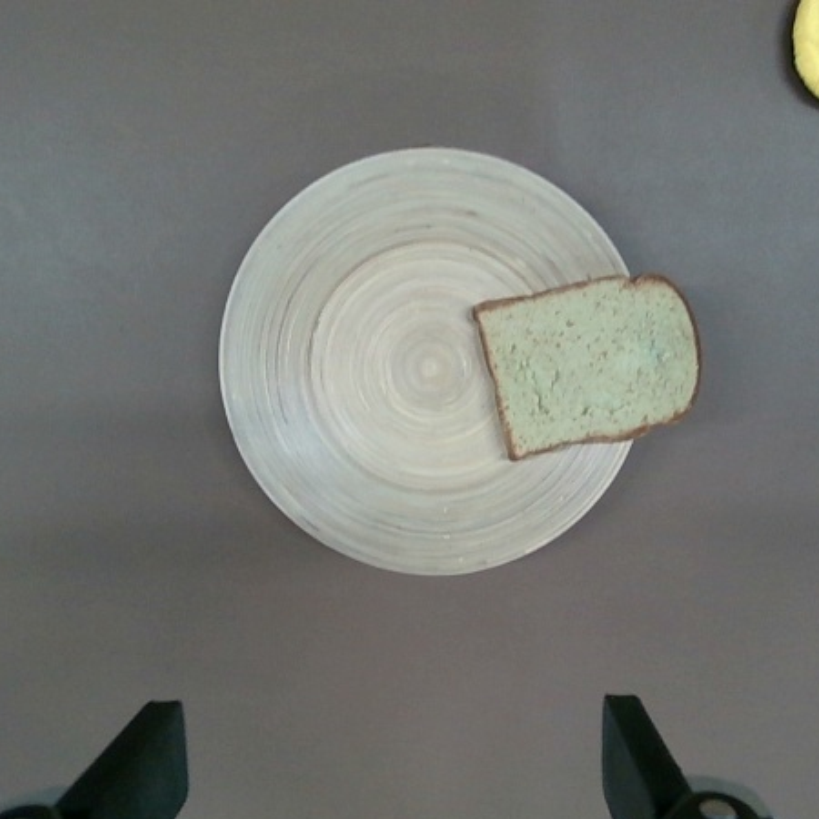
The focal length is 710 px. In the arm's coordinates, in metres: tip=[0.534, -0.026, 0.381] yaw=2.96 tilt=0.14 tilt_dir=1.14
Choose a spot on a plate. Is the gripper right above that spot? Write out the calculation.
Plate: pixel (357, 390)
Going straight down, the gripper lands at: (445, 417)
Offset right in the picture ≈ -0.066 m
Offset up in the picture ≈ 0.021 m
Picture right, in the arm's axes = (cos(yaw), sin(yaw)) = (cos(2.96), sin(2.96)) = (-0.984, 0.181)
Picture up, in the arm's axes = (-sin(yaw), cos(yaw)) = (-0.181, -0.984)
Move = offset right × picture right + offset up × picture up = -0.066 × (-0.984, 0.181) + 0.021 × (-0.181, -0.984) = (0.061, -0.033) m
New position = tip + move = (0.534, -0.026) + (0.061, -0.033) = (0.595, -0.059) m
Length of the move = √(0.061² + (-0.033)²) = 0.069 m
Lined up (within 0.02 m)? 0.069 ≥ 0.02, so no
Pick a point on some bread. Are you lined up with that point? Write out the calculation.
Bread: pixel (592, 359)
Going straight down, the gripper lands at: (445, 417)
Offset right in the picture ≈ 0.101 m
Offset up in the picture ≈ 0.047 m
Picture right, in the arm's axes = (cos(yaw), sin(yaw)) = (cos(2.96), sin(2.96)) = (-0.984, 0.181)
Picture up, in the arm's axes = (-sin(yaw), cos(yaw)) = (-0.181, -0.984)
Move = offset right × picture right + offset up × picture up = 0.101 × (-0.984, 0.181) + 0.047 × (-0.181, -0.984) = (-0.108, -0.028) m
New position = tip + move = (0.534, -0.026) + (-0.108, -0.028) = (0.426, -0.054) m
Length of the move = √((-0.108)² + (-0.028)²) = 0.112 m
Lined up (within 0.02 m)? 0.112 ≥ 0.02, so no
